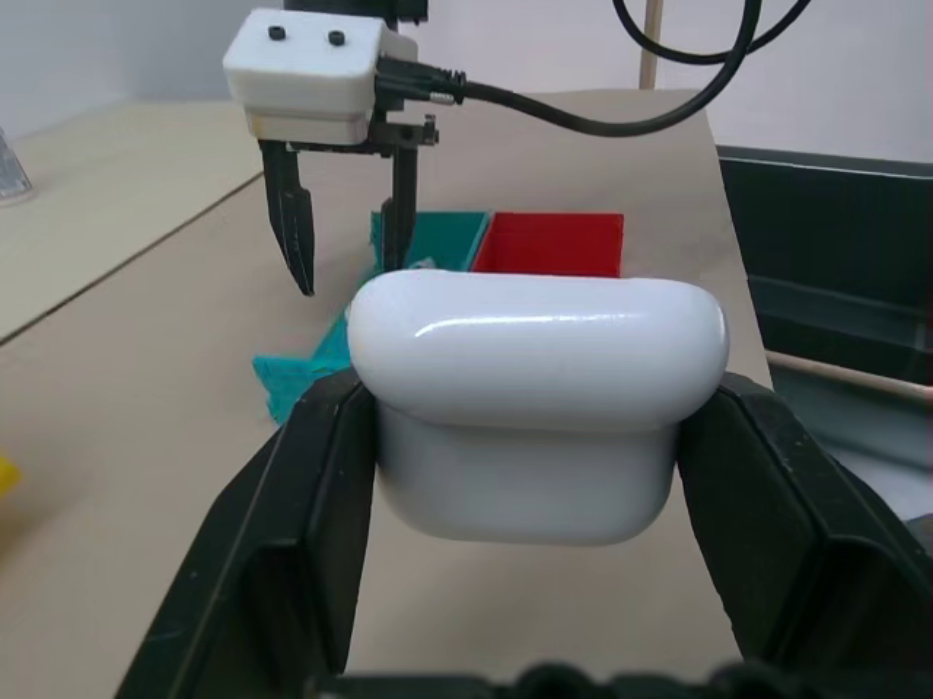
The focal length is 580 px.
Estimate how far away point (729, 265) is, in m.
0.308
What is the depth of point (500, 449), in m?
0.086
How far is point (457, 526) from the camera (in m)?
0.090
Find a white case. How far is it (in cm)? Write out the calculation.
Position in the image: (535, 402)
Endpoints: (377, 402), (690, 415)
Size in pixels = √((690 − 377)² + (415 − 402)²) = 313 px
Actual size ≈ 4.2 cm
Distance from the camera = focal length × actual size ÷ size in pixels = 580 × 4.2 ÷ 313 = 7.8 cm
